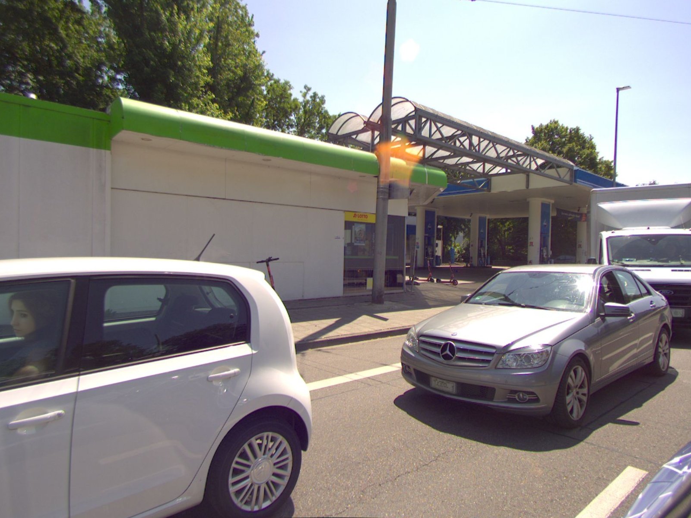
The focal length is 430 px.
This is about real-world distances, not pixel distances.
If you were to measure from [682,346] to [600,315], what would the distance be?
4592mm

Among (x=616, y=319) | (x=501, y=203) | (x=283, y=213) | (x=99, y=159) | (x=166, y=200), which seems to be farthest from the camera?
(x=501, y=203)

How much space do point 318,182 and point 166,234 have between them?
4.30 metres

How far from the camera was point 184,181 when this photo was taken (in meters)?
9.18

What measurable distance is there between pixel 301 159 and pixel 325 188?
2040mm

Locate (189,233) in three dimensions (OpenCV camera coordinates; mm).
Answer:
(-3434, -543, 9304)

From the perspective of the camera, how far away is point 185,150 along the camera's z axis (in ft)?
29.8

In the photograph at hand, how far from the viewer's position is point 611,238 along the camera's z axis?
11.1m

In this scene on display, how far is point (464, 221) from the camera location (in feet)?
168

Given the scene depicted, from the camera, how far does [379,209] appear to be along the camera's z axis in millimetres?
11518

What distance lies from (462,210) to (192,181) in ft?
101

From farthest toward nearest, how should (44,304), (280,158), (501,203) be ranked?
(501,203) > (280,158) > (44,304)

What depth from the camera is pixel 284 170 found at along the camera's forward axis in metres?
10.9

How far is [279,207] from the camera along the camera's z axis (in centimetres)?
1083

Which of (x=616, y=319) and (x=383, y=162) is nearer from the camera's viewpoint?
(x=616, y=319)

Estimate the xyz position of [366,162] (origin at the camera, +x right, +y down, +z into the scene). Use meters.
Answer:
(0.52, -2.41, 11.13)

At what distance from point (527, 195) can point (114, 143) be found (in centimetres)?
2385

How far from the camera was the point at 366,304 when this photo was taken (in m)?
11.3

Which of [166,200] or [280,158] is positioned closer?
[166,200]

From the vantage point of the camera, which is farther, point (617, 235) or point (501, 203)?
point (501, 203)

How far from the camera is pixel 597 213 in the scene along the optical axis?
1136 centimetres

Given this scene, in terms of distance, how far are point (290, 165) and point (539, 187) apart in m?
17.1

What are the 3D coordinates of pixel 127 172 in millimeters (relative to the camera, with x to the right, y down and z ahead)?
(-4365, -1670, 8431)
